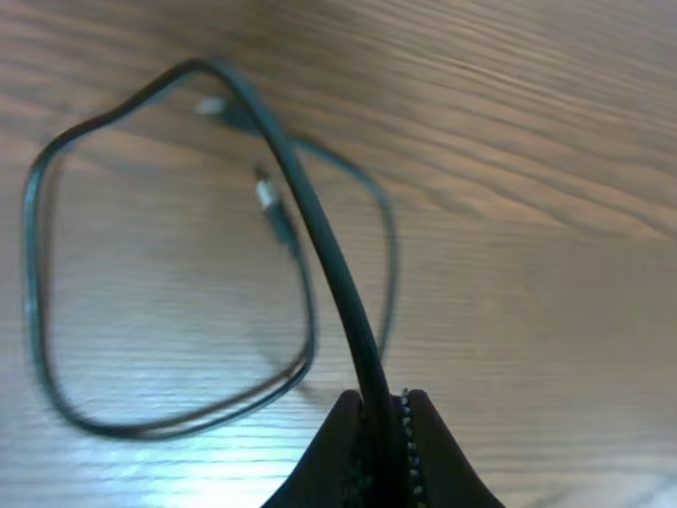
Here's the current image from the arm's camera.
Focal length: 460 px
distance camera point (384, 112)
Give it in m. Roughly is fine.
0.26 m
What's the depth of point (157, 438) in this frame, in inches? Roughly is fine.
9 in
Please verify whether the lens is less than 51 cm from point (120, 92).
yes
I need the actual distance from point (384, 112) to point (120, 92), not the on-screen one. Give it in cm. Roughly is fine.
13 cm
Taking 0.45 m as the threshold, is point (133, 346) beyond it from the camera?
no
